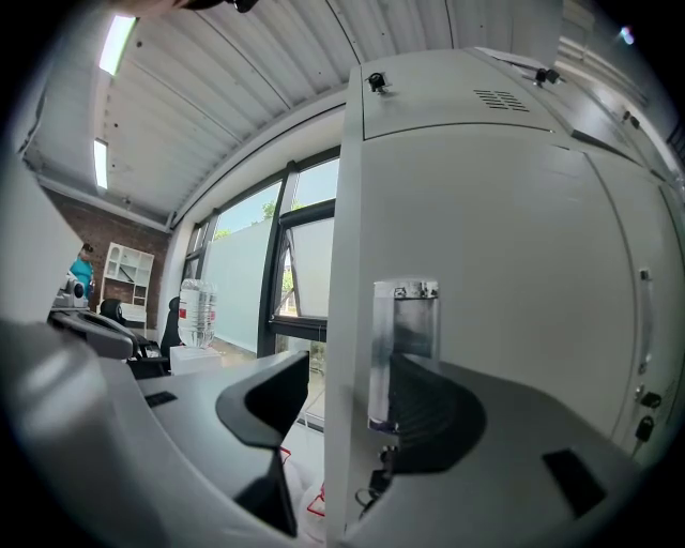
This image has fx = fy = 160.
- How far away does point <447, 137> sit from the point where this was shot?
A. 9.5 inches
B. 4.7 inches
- B. 4.7 inches
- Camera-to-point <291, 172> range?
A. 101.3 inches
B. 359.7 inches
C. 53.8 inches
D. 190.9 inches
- C. 53.8 inches
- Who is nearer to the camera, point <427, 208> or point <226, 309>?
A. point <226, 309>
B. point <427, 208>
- B. point <427, 208>
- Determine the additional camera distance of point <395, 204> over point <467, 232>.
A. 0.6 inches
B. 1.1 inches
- B. 1.1 inches
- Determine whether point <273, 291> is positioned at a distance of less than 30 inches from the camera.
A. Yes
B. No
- B. No
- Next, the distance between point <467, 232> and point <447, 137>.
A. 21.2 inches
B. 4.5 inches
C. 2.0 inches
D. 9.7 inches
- B. 4.5 inches
